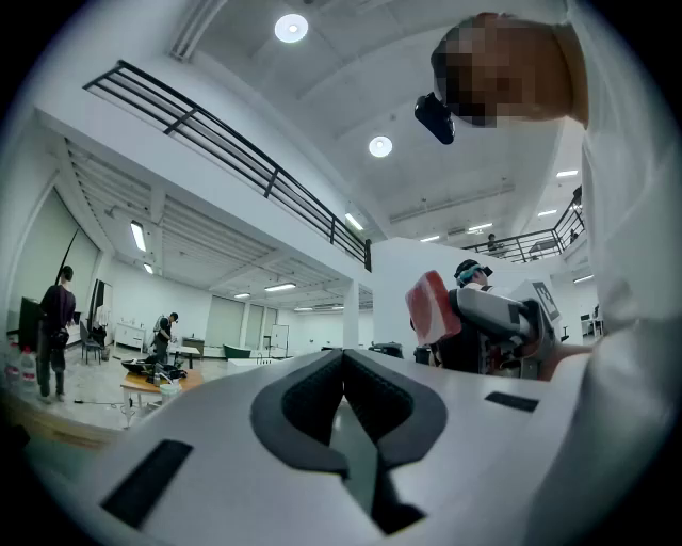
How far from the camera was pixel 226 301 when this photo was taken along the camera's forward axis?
597.0 cm

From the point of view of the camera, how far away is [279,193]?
2354 millimetres

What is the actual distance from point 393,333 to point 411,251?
6.950ft

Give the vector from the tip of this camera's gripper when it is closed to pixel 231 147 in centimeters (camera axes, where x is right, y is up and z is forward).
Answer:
(-152.3, 178.2, 153.7)

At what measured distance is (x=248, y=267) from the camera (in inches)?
131.37

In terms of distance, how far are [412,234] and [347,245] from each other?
5.046m

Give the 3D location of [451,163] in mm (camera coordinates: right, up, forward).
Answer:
(3485, 3431, 3937)

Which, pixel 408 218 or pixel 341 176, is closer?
pixel 341 176

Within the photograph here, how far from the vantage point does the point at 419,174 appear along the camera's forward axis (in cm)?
450.8

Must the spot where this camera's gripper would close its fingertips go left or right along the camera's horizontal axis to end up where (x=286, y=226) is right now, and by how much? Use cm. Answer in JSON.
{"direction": "left", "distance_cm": 76.3}

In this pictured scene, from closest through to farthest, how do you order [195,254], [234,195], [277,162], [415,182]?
[234,195] < [277,162] < [195,254] < [415,182]

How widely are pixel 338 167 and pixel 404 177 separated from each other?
2385 millimetres

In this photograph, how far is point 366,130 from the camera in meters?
3.405

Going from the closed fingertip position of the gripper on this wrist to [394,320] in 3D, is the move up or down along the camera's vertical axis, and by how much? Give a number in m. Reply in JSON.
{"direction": "down", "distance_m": 1.085}

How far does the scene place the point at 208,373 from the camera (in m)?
3.378

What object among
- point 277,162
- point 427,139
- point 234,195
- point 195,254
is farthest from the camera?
point 427,139

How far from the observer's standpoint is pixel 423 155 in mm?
3860

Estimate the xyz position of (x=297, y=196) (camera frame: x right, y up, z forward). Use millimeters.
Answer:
(-753, 1316, 2614)

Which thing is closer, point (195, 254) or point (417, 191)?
point (195, 254)

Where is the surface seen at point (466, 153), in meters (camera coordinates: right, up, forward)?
(3.768, 3.589, 3.452)

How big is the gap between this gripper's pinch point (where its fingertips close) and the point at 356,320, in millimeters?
3253

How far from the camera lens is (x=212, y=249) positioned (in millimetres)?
2592

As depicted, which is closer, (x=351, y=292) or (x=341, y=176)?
(x=351, y=292)

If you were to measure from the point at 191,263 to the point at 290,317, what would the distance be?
5292 millimetres

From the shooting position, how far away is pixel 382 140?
2933mm

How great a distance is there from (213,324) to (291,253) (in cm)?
585.2

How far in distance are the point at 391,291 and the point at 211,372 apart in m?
5.660
